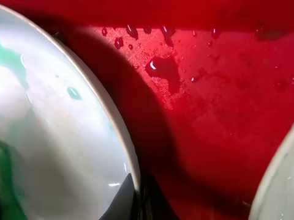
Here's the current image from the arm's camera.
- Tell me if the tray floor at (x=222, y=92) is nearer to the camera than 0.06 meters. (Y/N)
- N.
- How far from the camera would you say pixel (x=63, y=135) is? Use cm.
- 11.2 centimeters or so.
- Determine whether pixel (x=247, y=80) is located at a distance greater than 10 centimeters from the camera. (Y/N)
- N.
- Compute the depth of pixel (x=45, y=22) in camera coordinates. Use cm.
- The depth is 10.1 centimeters.
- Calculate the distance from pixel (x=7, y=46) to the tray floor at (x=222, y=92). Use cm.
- About 11.9 centimeters apart.
